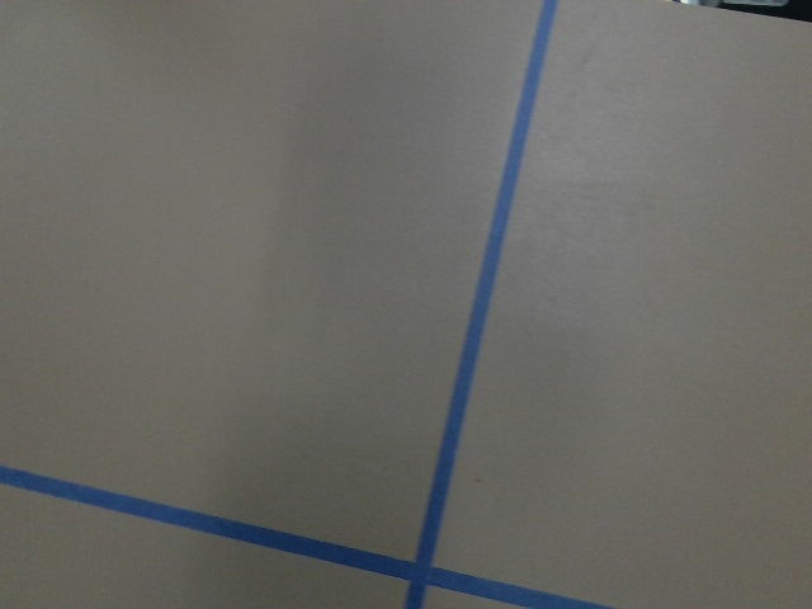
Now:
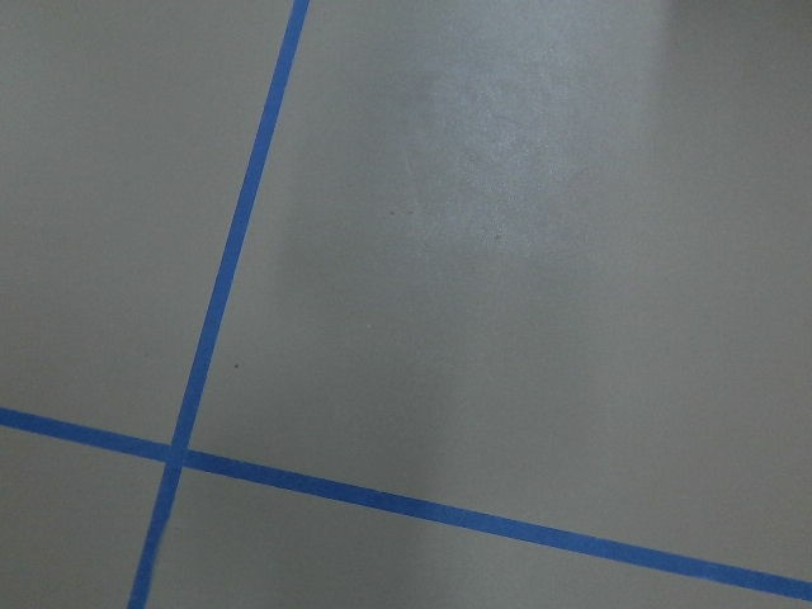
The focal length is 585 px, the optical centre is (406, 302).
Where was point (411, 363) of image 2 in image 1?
[581, 458]
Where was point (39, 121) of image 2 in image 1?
[204, 211]
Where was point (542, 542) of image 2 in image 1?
out of view
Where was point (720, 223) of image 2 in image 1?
out of view
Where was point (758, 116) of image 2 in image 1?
out of view
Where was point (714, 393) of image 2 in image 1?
out of view
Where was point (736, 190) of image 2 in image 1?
out of view
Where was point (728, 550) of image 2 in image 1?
out of view
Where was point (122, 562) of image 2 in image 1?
out of view
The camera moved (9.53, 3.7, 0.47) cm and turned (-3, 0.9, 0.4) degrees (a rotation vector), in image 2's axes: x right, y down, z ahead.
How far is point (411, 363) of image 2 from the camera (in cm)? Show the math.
Match in image 1: (581, 458)
Lens distortion: small
Corrected for the turn = (581, 458) rotated by (3, -0.9, -0.4) degrees = (570, 424)
Parallax in x = 570 − 411 = 159 px
Pixels from centre = 570 − 406 = 164 px
Depth = (focal length × move right − pixels from centre × move ahead) ÷ parallax = (585 × 9.53 − 164 × 0.47) ÷ 159 = (5575.05 − 77.08) ÷ 159 = 5497.97 ÷ 159 = 34.6 cm
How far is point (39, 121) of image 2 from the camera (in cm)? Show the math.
Match in image 1: (204, 211)
Lens distortion: small
Corrected for the turn = (204, 211) rotated by (3, -0.9, -0.4) degrees = (191, 180)
Parallax in x = 191 − 39 = 152 px
Pixels from centre = 191 − 406 = -215 px
Depth = (focal length × move right − pixels from centre × move ahead) ÷ parallax = (585 × 9.53 − (-215) × 0.47) ÷ 152 = (5575.05 − (-101.05)) ÷ 152 = 5676.1 ÷ 152 = 37.3 cm
